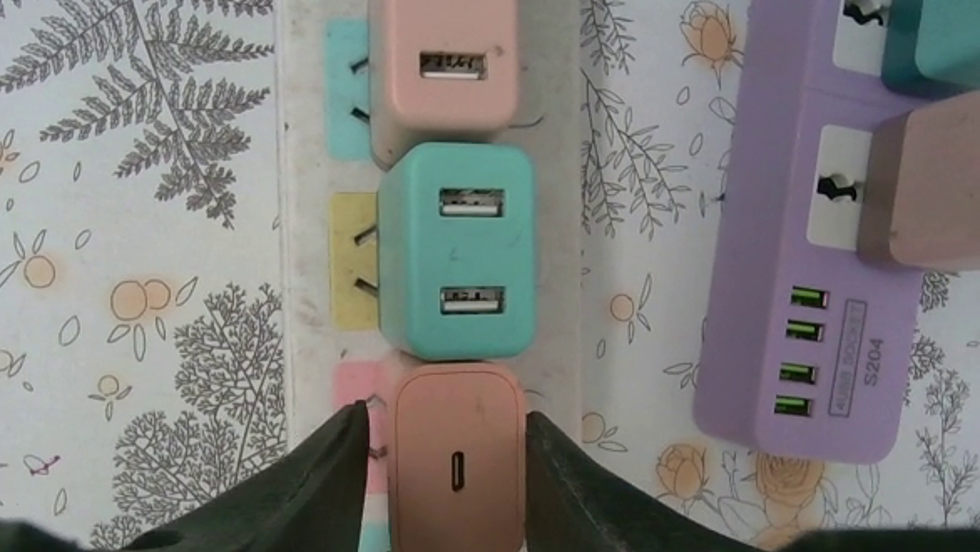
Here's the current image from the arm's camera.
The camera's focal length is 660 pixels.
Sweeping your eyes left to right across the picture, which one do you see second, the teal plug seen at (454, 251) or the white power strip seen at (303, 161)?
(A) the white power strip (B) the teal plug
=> B
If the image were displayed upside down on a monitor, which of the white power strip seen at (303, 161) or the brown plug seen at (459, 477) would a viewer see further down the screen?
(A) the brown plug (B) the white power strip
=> B
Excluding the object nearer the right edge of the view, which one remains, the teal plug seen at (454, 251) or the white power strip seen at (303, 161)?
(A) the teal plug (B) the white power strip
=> B
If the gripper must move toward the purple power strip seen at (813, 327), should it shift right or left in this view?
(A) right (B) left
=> A
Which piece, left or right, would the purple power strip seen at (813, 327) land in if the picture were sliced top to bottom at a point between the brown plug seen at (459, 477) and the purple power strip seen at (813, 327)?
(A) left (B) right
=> B
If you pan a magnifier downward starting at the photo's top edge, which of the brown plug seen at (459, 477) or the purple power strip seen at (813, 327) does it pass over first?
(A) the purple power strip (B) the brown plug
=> A
